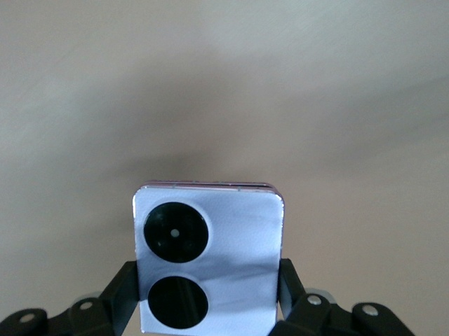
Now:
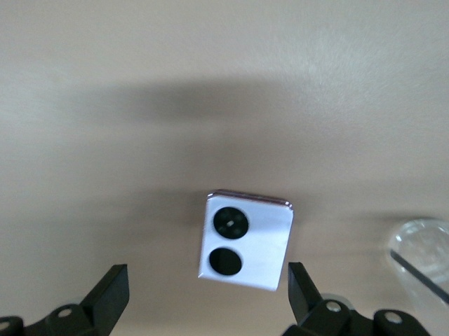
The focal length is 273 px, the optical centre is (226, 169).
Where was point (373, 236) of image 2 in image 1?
out of view
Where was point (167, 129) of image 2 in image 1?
[315, 18]
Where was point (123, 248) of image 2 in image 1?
[282, 157]
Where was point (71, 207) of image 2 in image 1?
[227, 131]
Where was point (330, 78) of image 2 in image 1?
out of view
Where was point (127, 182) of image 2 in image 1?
[280, 87]
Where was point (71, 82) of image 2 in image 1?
out of view
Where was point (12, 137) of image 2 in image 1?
[160, 76]
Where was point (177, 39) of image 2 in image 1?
out of view
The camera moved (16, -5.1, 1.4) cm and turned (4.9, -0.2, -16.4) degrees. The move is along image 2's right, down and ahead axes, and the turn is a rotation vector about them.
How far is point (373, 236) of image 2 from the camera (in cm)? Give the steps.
In image 1: out of view, so can't triangulate
Depth ≈ 23.6 cm
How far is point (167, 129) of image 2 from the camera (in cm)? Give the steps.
In image 1: (315, 18)
Lens distortion: small
Corrected for the turn = (315, 18) rotated by (-4.9, 0.2, 16.4) degrees = (347, 76)
Disparity in x = 347 − 167 = 180 px
Pixels from centre = 347 − 226 = 121 px
Depth = (focal length × move right − pixels from centre × move ahead) ÷ disparity = (273 × 16 − 121 × 1.4) ÷ 180 = (4368 − 169.4) ÷ 180 = 4198.6 ÷ 180 = 23.3 cm
